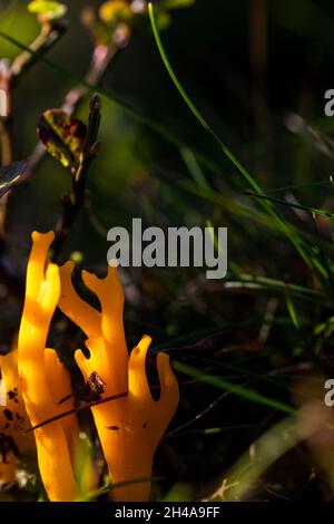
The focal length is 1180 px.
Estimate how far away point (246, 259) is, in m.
0.300
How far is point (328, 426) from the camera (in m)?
0.234
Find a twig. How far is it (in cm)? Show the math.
Pixel: (77, 410)
Edge pixels: (25, 432), (127, 391)
Apparent span = sqrt((127 - 25)^2 + (432 - 391)^2) = 110 px
Physical span ≈ 2.0 cm
Depth = focal length * physical span / apparent span = 1180 * 2.0 / 110 = 21.5 cm
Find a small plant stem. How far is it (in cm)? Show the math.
Pixel: (79, 180)
Edge pixels: (57, 260), (97, 95)
Apparent span = sqrt((97 - 57)^2 + (260 - 95)^2) = 170 px
Physical span ≈ 3.5 cm
Depth = focal length * physical span / apparent span = 1180 * 3.5 / 170 = 24.3 cm
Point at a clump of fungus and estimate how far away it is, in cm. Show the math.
Pixel: (101, 377)
Edge pixels: (46, 234), (124, 500)
Apparent span = sqrt((124 - 46)^2 + (500 - 234)^2) = 277 px
Physical span ≈ 5.2 cm
Depth = focal length * physical span / apparent span = 1180 * 5.2 / 277 = 22.2 cm
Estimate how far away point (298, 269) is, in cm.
30.8
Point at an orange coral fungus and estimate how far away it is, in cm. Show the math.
Pixel: (119, 376)
Edge pixels: (88, 273), (148, 496)
Apparent span = sqrt((148 - 88)^2 + (496 - 273)^2) = 231 px
Physical span ≈ 4.3 cm
Depth = focal length * physical span / apparent span = 1180 * 4.3 / 231 = 22.0 cm
